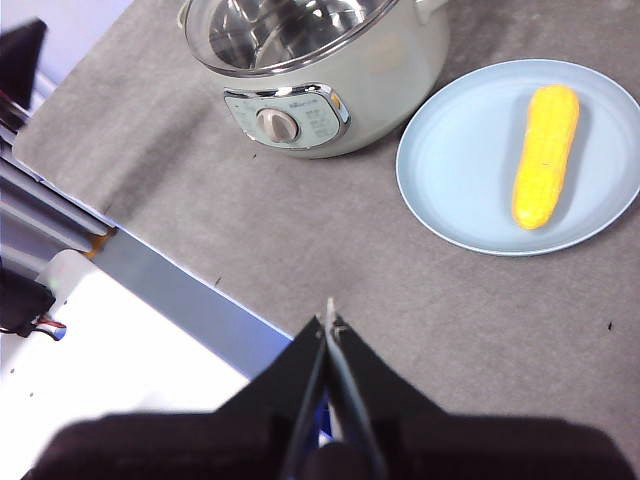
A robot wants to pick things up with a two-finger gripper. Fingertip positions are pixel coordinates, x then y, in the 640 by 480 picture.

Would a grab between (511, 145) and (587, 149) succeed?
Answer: Yes

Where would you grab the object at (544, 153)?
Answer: [[508, 164], [581, 167]]

